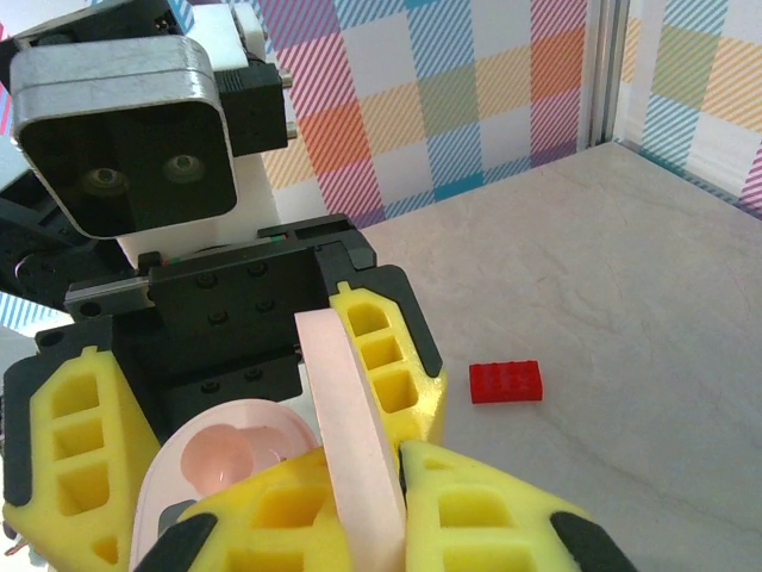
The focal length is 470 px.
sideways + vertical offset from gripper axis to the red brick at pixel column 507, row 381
right by 4.6in, down by 7.6in

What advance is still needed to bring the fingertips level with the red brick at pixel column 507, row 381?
10.9in

